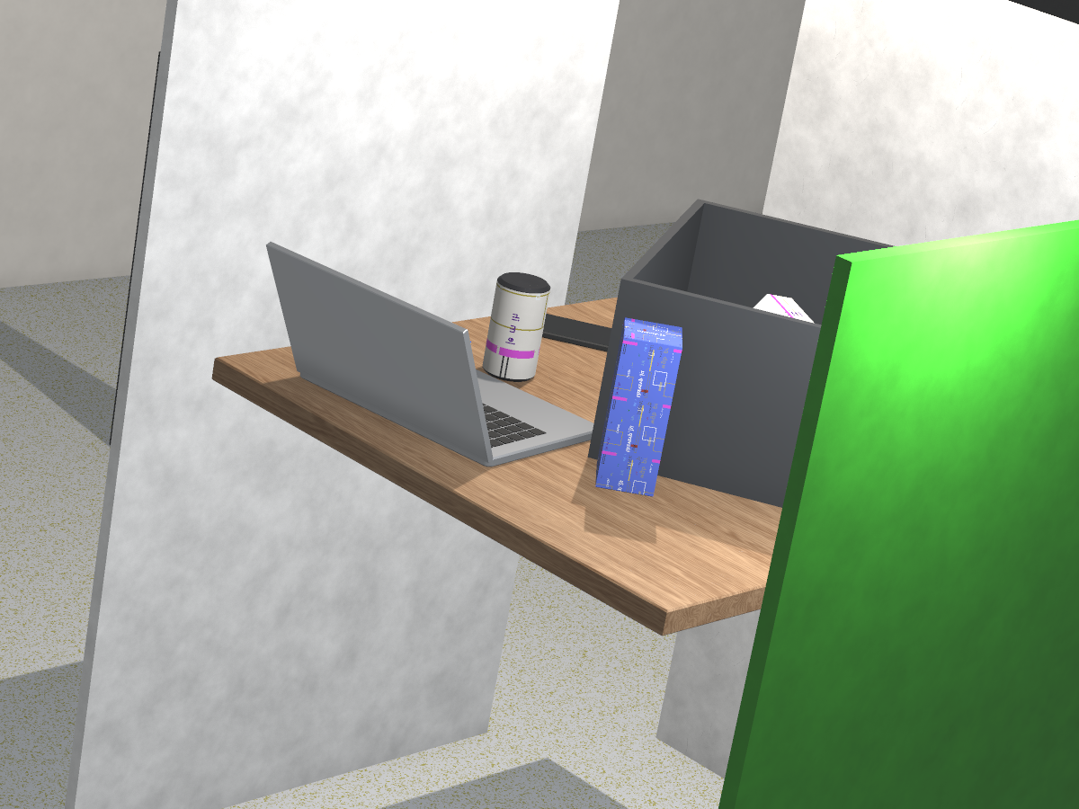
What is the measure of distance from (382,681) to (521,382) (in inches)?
28.59

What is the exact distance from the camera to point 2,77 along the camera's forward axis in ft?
18.509

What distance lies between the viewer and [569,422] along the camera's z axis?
3.448 m

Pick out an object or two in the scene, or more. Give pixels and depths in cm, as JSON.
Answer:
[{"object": "box", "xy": [638, 406], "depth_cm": 326.4}, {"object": "laptop", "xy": [410, 367], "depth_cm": 328.8}]

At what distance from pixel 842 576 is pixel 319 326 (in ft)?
2.459

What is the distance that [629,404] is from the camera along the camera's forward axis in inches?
128.49

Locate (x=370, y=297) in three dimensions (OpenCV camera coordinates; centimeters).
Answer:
(-18.8, -12.0, 325.8)

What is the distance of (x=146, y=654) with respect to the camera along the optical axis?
149.26 inches

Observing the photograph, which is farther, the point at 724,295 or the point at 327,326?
the point at 724,295

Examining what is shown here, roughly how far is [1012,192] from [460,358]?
973 millimetres

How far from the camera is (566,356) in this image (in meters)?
3.704

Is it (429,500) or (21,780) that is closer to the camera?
(429,500)

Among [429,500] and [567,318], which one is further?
[567,318]

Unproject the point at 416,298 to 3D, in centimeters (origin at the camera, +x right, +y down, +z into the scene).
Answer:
(-16.4, -14.1, 390.4)

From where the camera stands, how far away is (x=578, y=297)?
6.391m

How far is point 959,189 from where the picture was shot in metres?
3.895

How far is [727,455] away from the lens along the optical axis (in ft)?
10.945

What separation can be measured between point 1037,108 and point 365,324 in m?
1.017
